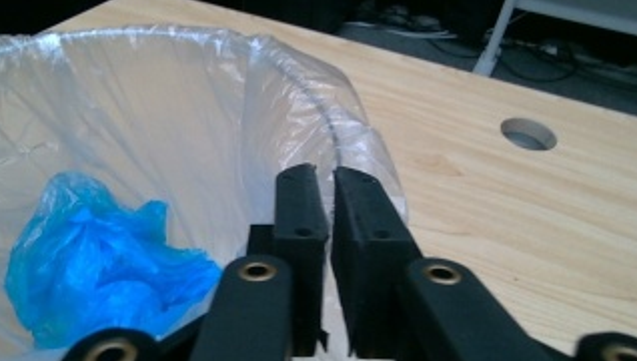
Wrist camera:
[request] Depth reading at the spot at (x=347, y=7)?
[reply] approximately 1879 mm
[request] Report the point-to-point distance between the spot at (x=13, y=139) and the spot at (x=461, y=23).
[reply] approximately 2009 mm
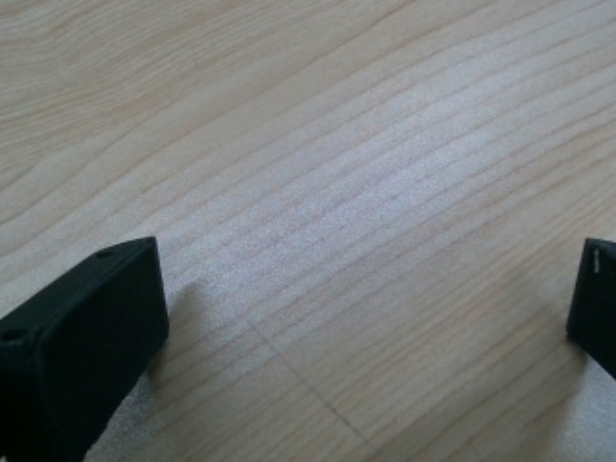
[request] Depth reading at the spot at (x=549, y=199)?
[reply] approximately 108 mm
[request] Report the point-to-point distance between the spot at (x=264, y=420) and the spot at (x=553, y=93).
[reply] approximately 121 mm
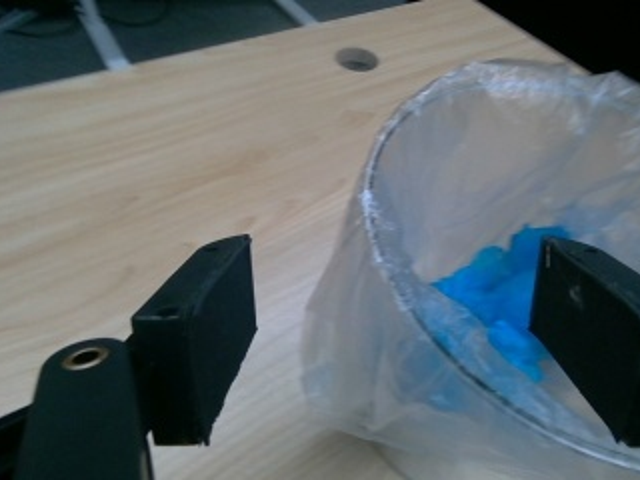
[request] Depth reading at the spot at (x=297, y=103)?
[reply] approximately 431 mm
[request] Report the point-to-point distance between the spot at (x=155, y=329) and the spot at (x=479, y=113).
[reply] approximately 170 mm
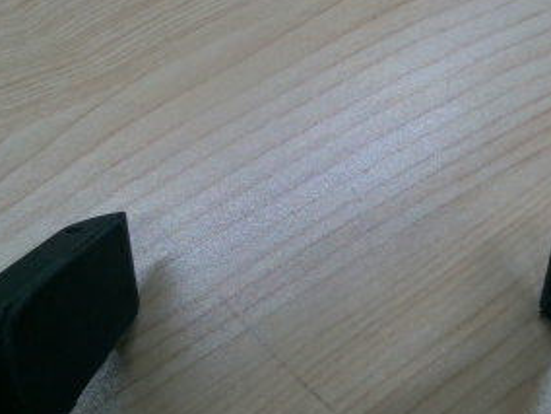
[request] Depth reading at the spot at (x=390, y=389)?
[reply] approximately 89 mm
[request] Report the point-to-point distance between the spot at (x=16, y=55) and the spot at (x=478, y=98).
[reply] approximately 137 mm
